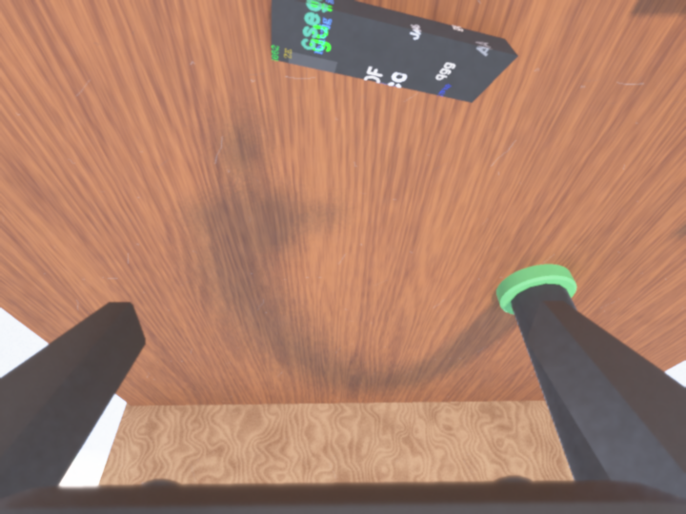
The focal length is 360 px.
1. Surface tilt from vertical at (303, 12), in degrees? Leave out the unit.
59
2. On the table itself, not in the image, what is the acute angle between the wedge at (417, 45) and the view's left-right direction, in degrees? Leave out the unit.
12
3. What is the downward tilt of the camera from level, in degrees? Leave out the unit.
39
